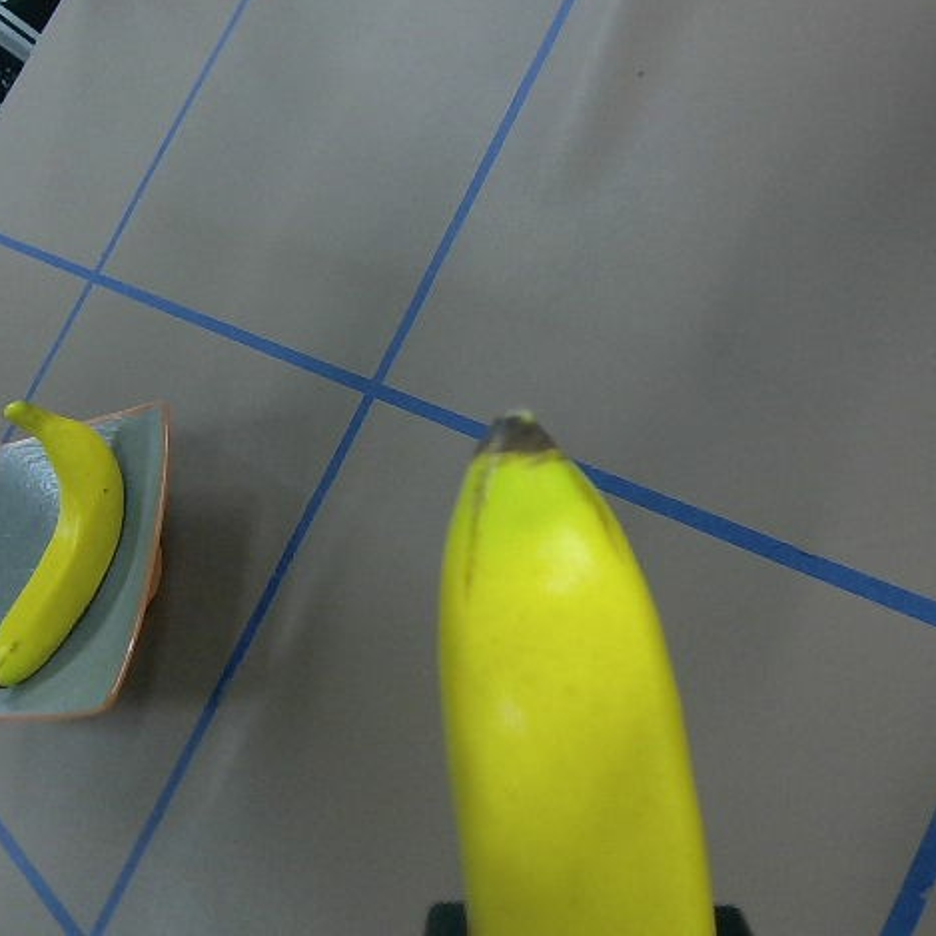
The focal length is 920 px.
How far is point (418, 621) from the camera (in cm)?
53.1
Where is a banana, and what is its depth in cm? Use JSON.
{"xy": [569, 757], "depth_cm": 12.7}
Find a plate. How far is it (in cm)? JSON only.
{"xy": [80, 677], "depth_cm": 59.7}
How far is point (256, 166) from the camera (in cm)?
77.5
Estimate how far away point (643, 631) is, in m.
0.14
